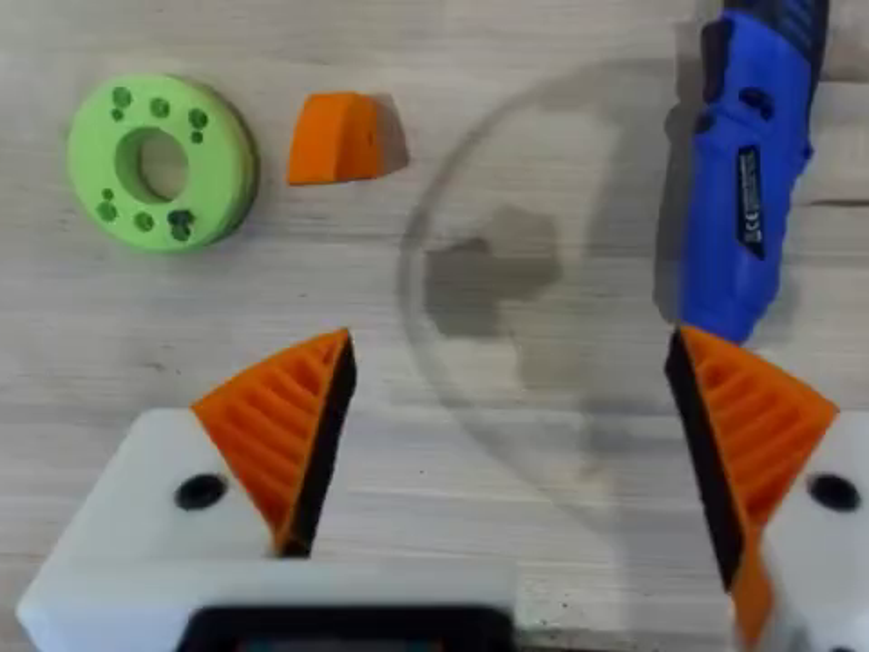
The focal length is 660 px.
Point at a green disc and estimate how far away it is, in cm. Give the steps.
Pixel: (140, 105)
Endpoints: (67, 163), (256, 163)
Size in pixels = 256 − 67 = 189 px
Physical size ≈ 9.2 cm
Depth = focal length × physical size ÷ size in pixels = 660 × 9.2 ÷ 189 = 32.1 cm
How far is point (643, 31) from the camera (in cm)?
32.4
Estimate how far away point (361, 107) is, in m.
0.306
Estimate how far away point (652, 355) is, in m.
0.362
